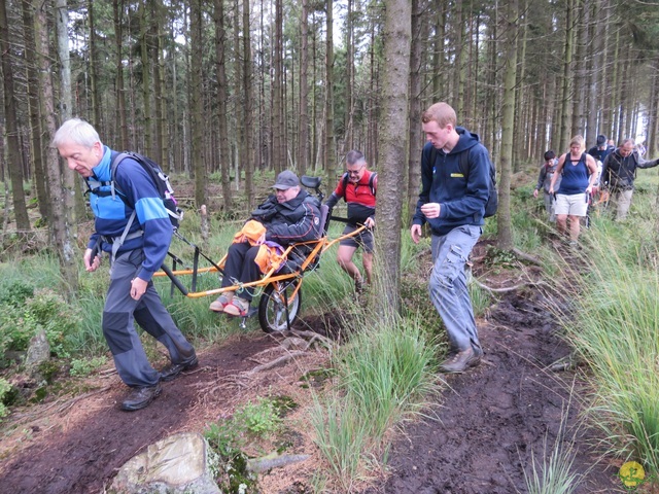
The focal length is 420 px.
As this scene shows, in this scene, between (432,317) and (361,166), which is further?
(361,166)

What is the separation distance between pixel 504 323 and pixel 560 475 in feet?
8.62

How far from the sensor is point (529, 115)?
28.1 meters

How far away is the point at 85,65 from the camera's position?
1684 centimetres

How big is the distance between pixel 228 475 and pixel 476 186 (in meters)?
2.66

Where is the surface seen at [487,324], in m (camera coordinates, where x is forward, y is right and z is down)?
(4.53, 1.71, 0.84)

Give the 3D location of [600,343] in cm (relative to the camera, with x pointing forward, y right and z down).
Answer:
(298, 193, 68)

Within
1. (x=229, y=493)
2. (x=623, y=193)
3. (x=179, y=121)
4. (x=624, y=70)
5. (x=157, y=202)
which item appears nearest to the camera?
(x=229, y=493)

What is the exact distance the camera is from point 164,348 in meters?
4.72

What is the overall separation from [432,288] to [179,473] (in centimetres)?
222

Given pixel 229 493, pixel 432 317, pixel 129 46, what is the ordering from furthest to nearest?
pixel 129 46
pixel 432 317
pixel 229 493

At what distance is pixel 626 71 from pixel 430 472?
27890 mm

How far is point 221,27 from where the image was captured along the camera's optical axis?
34.6ft

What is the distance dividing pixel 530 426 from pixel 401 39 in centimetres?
310

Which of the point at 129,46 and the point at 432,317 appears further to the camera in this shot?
the point at 129,46

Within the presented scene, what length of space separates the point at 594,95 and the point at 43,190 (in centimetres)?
1980

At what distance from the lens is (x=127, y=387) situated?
3.76 m

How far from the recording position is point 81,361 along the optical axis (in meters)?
4.29

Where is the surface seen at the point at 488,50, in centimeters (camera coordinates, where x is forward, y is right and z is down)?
(1919, 727, -897)

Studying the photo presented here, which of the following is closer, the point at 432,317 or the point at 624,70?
the point at 432,317

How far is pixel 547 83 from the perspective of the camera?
996 inches

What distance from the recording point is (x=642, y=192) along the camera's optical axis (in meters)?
12.1

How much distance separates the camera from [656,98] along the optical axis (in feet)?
85.0
